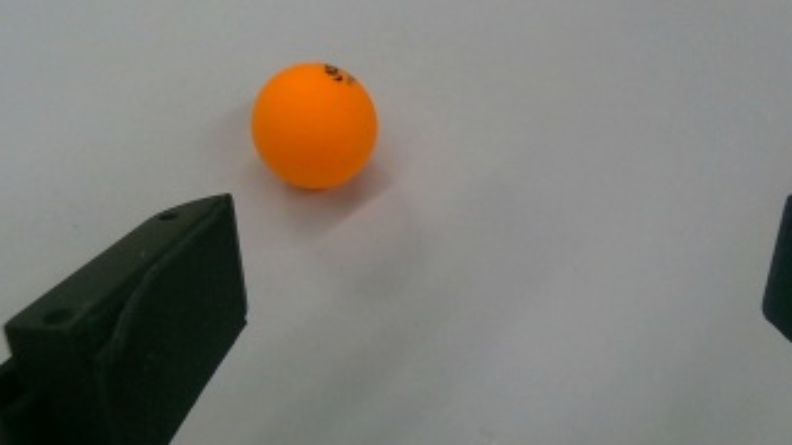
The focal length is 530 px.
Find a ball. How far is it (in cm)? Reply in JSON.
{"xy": [314, 125], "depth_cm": 16.2}
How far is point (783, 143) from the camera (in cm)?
23.2
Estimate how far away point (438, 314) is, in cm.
17.2
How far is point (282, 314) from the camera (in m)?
0.165
